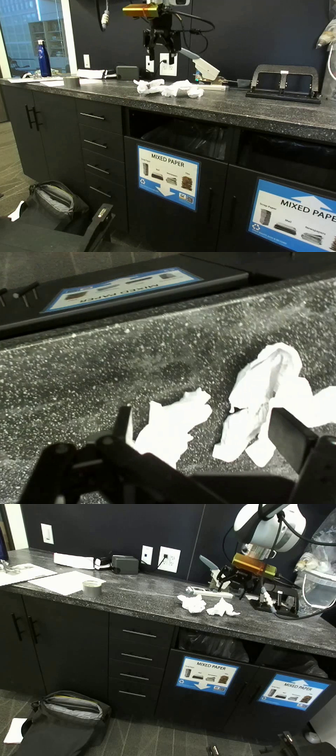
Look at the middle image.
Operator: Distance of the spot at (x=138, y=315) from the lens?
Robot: 27.2 cm
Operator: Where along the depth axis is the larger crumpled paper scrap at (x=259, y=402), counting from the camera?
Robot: 31.7 cm
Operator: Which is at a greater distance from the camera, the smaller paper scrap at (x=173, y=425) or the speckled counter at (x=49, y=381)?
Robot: the smaller paper scrap
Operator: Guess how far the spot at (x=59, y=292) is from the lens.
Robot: 61.9 cm
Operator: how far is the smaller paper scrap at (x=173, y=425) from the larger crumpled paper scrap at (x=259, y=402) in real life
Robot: 10.8 cm
